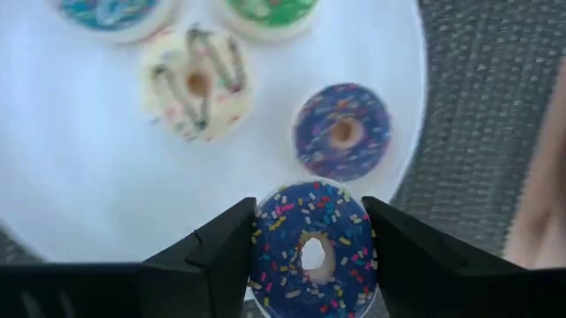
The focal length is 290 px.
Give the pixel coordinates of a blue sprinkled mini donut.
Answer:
(311, 252)

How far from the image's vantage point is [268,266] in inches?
3.23

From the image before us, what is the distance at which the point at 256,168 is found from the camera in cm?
14.3

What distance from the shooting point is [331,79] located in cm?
13.9

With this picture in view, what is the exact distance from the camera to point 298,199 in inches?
3.35

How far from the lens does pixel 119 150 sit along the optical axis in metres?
0.13

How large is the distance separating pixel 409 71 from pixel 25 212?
0.580ft

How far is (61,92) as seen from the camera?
0.402 ft

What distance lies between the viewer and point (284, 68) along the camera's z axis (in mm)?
135

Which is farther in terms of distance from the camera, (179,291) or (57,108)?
(57,108)

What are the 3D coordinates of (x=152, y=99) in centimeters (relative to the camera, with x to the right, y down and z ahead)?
(-5.3, -2.5, 11.3)

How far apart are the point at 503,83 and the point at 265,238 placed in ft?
0.55

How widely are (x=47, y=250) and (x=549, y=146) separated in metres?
0.27

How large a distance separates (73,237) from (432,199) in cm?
18.6

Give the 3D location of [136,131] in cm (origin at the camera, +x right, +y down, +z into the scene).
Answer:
(-6.8, -1.4, 13.1)

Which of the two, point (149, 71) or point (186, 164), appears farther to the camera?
point (186, 164)

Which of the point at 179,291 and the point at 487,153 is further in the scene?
the point at 487,153

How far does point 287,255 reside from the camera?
82 millimetres
